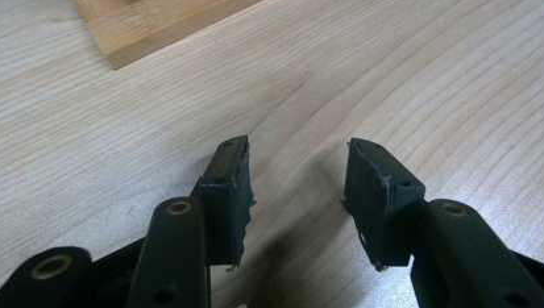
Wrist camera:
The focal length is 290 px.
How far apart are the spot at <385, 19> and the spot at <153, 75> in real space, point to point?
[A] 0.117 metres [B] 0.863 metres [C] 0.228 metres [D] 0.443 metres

A

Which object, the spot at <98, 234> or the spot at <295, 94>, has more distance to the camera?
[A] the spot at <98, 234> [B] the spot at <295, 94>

B

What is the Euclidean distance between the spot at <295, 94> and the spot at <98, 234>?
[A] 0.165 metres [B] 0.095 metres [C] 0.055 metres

B

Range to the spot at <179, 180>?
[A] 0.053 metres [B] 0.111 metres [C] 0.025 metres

B

